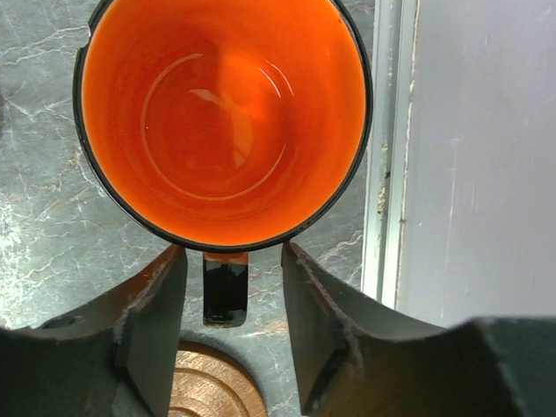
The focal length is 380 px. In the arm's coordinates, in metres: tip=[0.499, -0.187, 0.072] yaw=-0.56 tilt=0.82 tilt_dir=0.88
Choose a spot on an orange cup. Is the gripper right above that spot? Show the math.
Orange cup: pixel (222, 81)
Spot straight below the gripper: (233, 250)
Gap right in the image ≈ -0.002 m
Gap up in the image ≈ 0.072 m
Image right, in the arm's axes = (cos(yaw), sin(yaw)) = (cos(-0.56), sin(-0.56)) = (0.847, -0.531)
Image up, in the arm's axes = (-sin(yaw), cos(yaw)) = (0.531, 0.847)
Move = gap right · image right + gap up · image up = -0.002 · (0.847, -0.531) + 0.072 · (0.531, 0.847) = (0.037, 0.062) m
Goal = tip + move = (0.499, -0.187) + (0.037, 0.062) = (0.536, -0.125) m
Distance to move = √(0.037² + 0.062²) = 0.072 m
Lined up (within 0.02 m)? 0.072 ≥ 0.02, so no
